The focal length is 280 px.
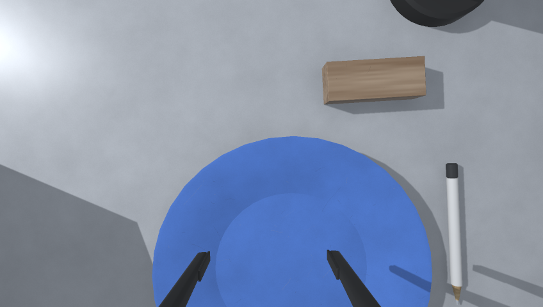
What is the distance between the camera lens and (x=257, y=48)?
0.254 metres

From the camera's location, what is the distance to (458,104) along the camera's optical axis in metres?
0.258

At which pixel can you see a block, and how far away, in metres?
(374, 80), 0.234 metres

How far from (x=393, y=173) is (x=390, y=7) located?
152mm

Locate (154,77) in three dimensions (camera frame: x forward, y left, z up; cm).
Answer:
(25.4, 10.7, 6.9)

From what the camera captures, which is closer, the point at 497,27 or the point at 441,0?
the point at 441,0

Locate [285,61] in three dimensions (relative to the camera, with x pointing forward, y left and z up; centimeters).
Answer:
(25.5, -1.3, 8.4)

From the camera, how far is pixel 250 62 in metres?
0.255

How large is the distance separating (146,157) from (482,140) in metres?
0.313

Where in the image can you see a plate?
(291, 228)

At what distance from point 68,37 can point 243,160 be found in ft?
0.641

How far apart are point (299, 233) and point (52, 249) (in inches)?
9.15

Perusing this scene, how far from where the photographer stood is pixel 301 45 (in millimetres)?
254

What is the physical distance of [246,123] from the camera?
0.257 metres

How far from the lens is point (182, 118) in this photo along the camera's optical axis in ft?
0.840

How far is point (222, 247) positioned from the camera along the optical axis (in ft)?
0.844

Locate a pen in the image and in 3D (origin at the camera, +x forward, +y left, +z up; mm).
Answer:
(454, 228), at (254, -167, -69)

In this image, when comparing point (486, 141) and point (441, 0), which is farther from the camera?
point (486, 141)

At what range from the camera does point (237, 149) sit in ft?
0.781
